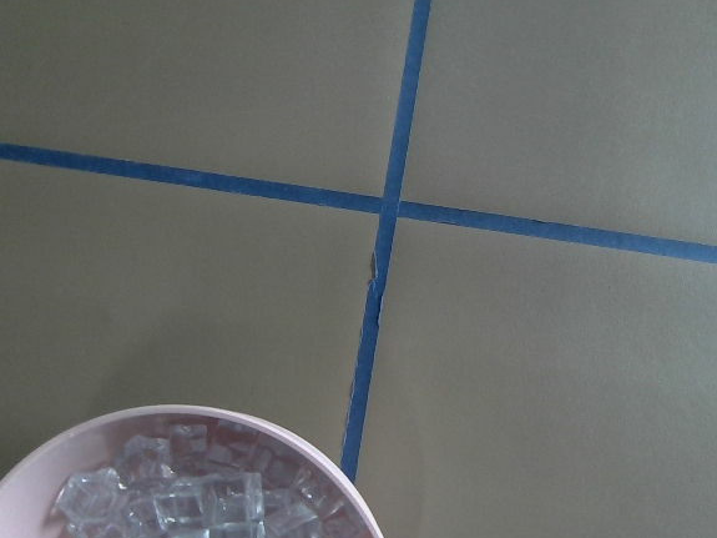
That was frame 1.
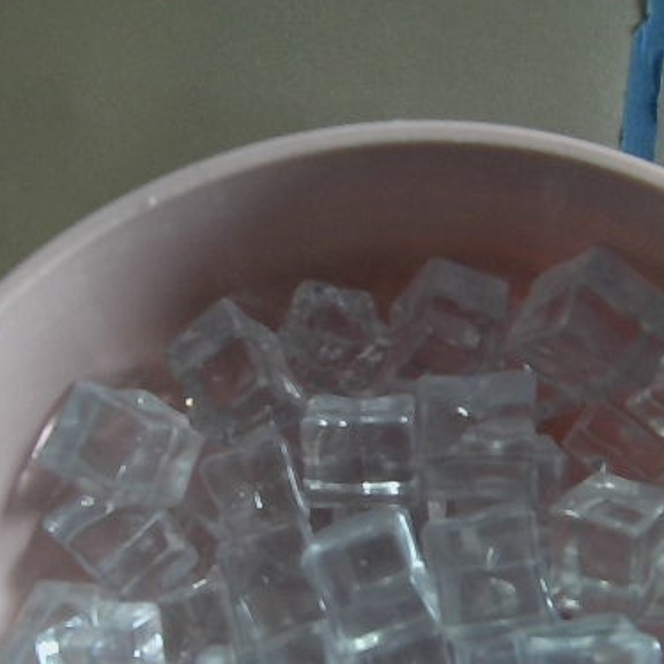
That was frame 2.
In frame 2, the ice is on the left.
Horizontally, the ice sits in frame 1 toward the left.
